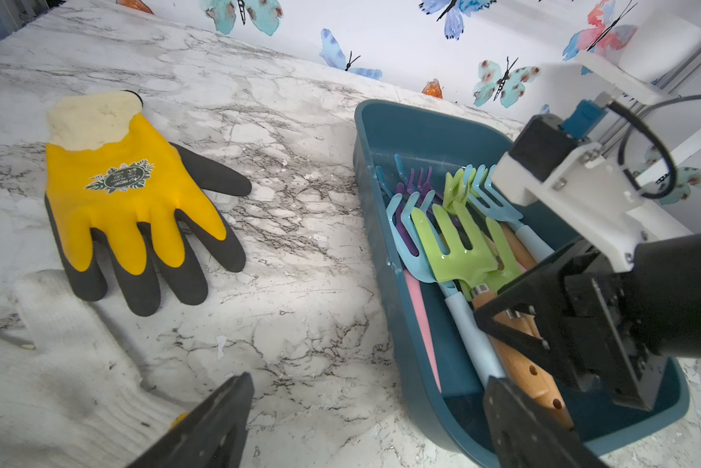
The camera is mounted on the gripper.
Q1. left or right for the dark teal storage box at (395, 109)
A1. Right.

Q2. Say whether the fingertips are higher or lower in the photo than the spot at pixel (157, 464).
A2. Higher.

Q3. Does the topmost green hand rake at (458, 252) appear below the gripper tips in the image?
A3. No.

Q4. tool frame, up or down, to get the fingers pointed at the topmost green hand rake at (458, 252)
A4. Down.

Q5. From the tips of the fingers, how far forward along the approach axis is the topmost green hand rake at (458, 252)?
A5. 17.0 centimeters.

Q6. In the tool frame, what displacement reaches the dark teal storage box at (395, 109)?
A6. Right: 3.6 centimeters, then up: 7.5 centimeters, then forward: 30.6 centimeters.

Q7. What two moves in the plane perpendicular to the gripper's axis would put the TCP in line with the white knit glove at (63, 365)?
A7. Left: 17.8 centimeters, then down: 4.2 centimeters.

